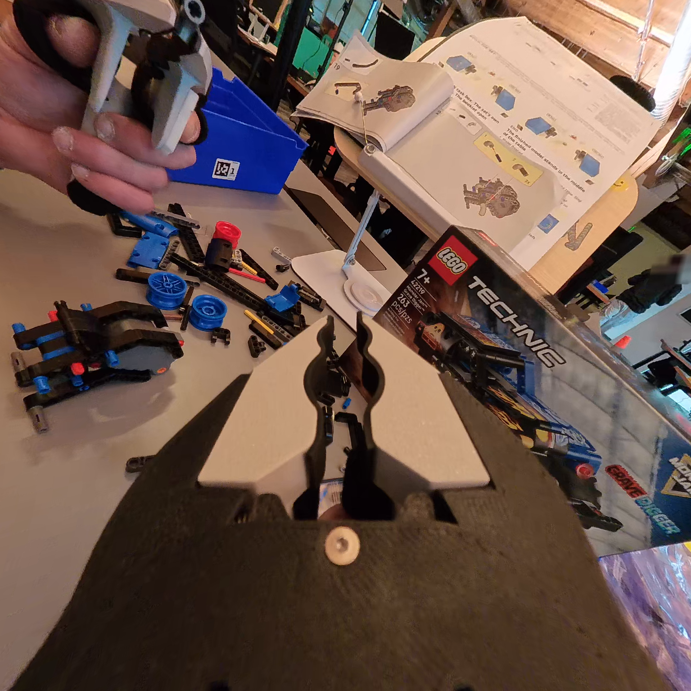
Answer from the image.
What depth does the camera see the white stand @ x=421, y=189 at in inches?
12.9 inches
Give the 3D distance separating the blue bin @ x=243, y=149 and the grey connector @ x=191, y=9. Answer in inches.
13.9 inches
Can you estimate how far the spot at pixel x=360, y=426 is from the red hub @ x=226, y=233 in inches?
11.1 inches
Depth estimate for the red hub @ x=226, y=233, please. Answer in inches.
14.2 inches
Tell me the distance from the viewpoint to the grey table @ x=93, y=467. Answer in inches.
6.9 inches
